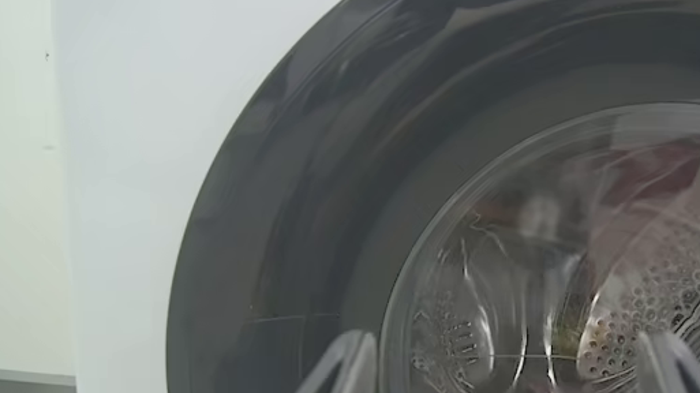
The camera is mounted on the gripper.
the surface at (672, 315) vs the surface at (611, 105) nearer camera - The surface at (611, 105)
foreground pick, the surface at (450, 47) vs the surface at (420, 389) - The surface at (450, 47)
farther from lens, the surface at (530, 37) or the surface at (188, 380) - The surface at (188, 380)
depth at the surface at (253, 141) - 0.299 metres
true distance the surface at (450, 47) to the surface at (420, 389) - 0.187 metres
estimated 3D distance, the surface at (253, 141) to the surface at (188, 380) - 0.118 metres
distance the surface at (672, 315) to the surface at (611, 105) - 0.144 metres
